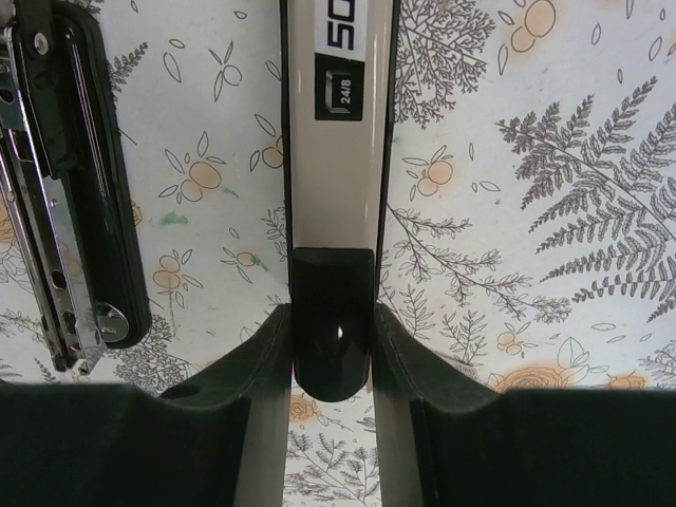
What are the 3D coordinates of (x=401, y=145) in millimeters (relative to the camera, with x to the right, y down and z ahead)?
(24, -43, 159)

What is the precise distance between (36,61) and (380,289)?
6.06 inches

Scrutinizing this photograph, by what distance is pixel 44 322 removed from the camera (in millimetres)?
168

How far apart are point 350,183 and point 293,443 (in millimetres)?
220

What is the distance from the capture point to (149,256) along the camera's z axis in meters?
0.19

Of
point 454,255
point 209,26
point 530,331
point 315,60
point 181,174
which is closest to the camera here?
point 315,60

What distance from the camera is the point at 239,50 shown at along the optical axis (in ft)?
0.46

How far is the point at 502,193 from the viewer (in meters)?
0.17

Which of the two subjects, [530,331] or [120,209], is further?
[530,331]

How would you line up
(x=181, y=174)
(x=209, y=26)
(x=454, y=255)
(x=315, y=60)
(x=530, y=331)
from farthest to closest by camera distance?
(x=530, y=331), (x=454, y=255), (x=181, y=174), (x=209, y=26), (x=315, y=60)

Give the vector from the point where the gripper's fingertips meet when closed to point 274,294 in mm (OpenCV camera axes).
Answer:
(-30, -2, 54)

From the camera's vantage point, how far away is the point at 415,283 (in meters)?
0.20

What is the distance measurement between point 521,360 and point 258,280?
5.91 inches

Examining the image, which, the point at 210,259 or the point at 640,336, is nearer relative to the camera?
the point at 210,259

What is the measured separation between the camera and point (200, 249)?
0.619 feet

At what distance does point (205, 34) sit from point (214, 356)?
16.1 cm

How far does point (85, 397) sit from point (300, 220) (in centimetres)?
9.5

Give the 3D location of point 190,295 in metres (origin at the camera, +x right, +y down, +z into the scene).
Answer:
(-0.073, 0.018, 0.204)

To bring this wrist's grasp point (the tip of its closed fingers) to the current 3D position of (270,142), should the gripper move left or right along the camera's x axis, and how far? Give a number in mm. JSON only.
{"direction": "left", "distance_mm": 24}

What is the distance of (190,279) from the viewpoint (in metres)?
0.20

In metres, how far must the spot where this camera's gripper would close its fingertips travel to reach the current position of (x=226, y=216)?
0.07

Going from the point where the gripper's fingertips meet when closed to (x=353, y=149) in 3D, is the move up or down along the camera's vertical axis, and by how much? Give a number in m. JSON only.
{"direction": "up", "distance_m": 0.049}

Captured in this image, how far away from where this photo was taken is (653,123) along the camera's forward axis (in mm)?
153

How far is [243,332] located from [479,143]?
14.6 cm

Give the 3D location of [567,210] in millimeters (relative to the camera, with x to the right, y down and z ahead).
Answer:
(97, -20, 174)

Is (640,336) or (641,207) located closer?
(641,207)

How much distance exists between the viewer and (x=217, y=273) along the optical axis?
0.20m
